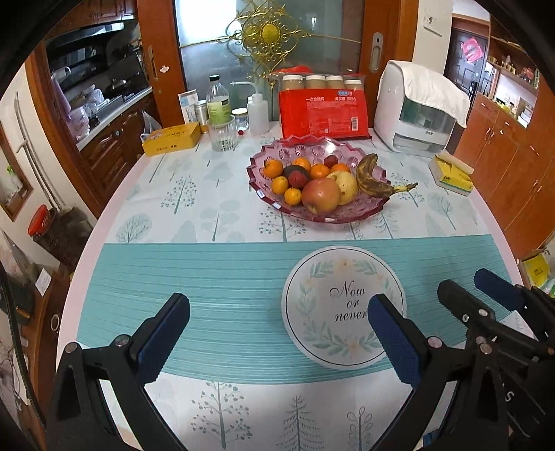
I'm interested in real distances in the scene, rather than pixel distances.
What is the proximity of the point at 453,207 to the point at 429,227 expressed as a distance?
15.4 centimetres

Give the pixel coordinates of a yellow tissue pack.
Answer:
(451, 173)

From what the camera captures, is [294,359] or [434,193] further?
[434,193]

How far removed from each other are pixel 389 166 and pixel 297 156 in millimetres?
274

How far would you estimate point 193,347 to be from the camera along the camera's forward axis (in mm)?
260

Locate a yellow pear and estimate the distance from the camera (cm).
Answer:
(347, 186), 36.2 cm

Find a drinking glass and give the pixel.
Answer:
(224, 134)

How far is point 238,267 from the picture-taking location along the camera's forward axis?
34.0cm

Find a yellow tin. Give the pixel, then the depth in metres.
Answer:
(172, 139), 0.549 metres

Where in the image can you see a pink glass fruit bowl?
(267,153)

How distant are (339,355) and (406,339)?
22.7 centimetres

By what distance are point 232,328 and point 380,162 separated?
55.0cm

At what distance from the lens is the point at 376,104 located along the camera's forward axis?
0.605m

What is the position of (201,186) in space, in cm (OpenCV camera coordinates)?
(-17.4, -11.4, 46.5)

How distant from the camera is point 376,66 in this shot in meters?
0.495

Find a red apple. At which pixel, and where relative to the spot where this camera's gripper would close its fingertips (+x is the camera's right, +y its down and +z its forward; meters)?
(320,195), offset (0.073, -0.100, 0.211)

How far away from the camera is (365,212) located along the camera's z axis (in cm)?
31.9

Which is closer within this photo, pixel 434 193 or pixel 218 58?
pixel 434 193

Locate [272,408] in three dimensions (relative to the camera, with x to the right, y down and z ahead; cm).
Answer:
(-0.4, 22.5, 21.0)

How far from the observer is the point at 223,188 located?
0.458 m

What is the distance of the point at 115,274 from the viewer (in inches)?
12.79

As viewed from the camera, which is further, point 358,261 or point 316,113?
point 316,113

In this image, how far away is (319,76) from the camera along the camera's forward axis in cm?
45.9
